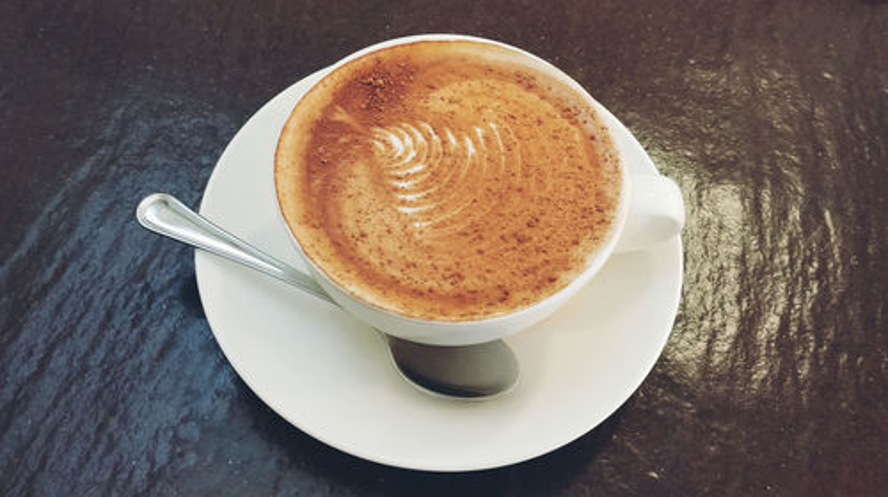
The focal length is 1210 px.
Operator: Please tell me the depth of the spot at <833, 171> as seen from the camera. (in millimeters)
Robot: About 446 millimetres
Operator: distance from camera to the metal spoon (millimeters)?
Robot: About 366 millimetres
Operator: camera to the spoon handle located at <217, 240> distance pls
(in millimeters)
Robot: About 382 millimetres
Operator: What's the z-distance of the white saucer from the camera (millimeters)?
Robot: About 366 millimetres
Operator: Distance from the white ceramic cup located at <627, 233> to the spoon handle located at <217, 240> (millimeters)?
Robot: About 129 millimetres
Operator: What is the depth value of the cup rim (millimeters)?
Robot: About 342 millimetres
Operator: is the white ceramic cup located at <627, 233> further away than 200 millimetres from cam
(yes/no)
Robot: Yes
